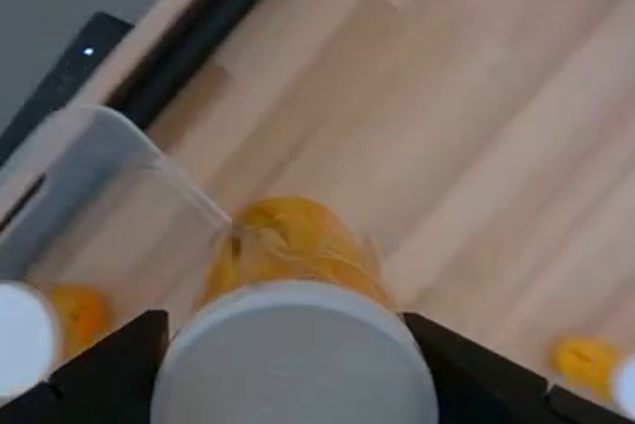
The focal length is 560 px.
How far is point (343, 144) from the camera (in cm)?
27.0
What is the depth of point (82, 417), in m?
0.066
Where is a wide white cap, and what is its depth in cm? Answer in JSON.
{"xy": [295, 414], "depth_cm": 8.3}
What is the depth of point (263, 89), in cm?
27.4
